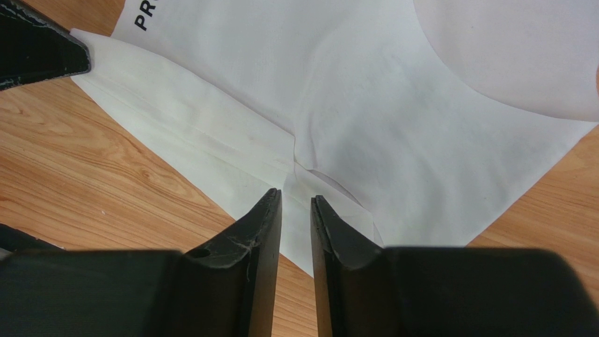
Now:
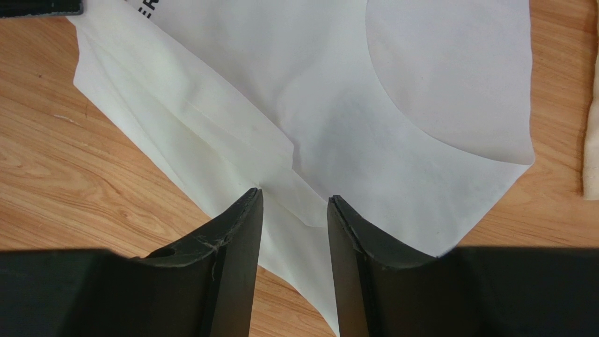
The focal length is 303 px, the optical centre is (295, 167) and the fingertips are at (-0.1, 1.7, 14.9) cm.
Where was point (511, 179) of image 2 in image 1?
[573, 139]
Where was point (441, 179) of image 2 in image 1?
[490, 141]
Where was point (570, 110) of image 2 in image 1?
out of view
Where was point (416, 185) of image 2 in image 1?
[461, 146]
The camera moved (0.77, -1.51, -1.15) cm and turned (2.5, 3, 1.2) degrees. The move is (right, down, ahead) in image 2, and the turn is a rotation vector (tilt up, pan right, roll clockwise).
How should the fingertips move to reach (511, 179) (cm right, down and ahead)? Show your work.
In image 1: (573, 139)
Lens distortion: small
With the camera's turn undone = (573, 139) rotated by (-2.5, -3, -1.2) degrees = (544, 148)
Shift in x = 544 - 511 = 33 px
Pixels from centre = 544 - 295 = 249 px
Depth = (focal length * move right - pixels from centre * move ahead) / shift = (303 * 0.77 - 249 * (-1.15)) / 33 = (233.31 - (-286.35)) / 33 = 519.66 / 33 = 15.7 cm
Right of the camera = (x - centre x) * depth / focal length = (511 - 295) * 15.7 / 303 = 11.2 cm
Down from the camera = (y - centre y) * depth / focal length = (179 - 167) * 15.7 / 303 = 0.6 cm
From the fingertips = (right, down, depth) - fingertips = (11.2, 0.6, 15.7) - (-0.1, 1.7, 14.9) = (11.3, -1.1, 0.8) cm
Between the fingers? no
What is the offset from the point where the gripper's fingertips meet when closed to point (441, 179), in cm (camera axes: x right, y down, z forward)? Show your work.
In image 1: (490, 141)
Lens distortion: small
With the camera's turn undone = (490, 141) rotated by (-2.5, -3, -1.2) degrees = (467, 151)
Shift in y = 151 - 179 = -28 px
Pixels from centre = 151 - 167 = -16 px
Depth = (focal length * move down - pixels from centre * move ahead) / shift = (303 * (-1.51) - (-16) * (-1.15)) / (-28) = (-457.53 - 18.4) / (-28) = -475.93 / (-28) = 17.0 cm
Right of the camera = (x - centre x) * depth / focal length = (441 - 295) * 17.0 / 303 = 8.2 cm
Down from the camera = (y - centre y) * depth / focal length = (179 - 167) * 17.0 / 303 = 0.7 cm
From the fingertips = (right, down, depth) - fingertips = (8.2, 0.7, 17.0) - (-0.1, 1.7, 14.9) = (8.3, -1.0, 2.1) cm
Between the fingers? no
